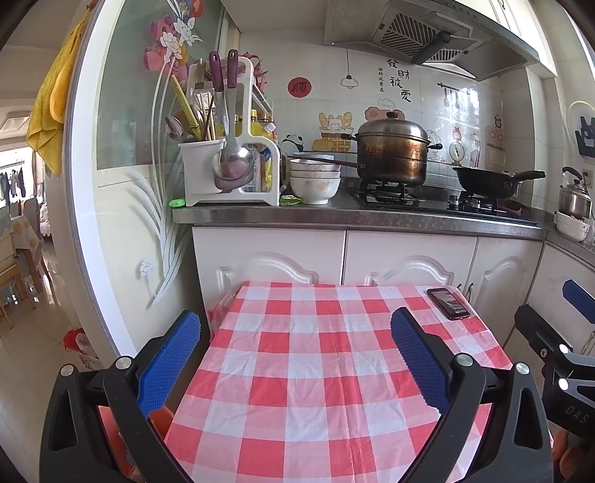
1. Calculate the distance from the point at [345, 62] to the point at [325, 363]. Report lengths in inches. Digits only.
45.5
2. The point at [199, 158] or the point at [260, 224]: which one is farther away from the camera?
point at [260, 224]
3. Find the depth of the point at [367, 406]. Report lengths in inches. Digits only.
10.7
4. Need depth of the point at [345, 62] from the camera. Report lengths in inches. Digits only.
33.4
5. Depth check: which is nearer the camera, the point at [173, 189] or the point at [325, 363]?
point at [325, 363]
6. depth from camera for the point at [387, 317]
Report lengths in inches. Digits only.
18.6
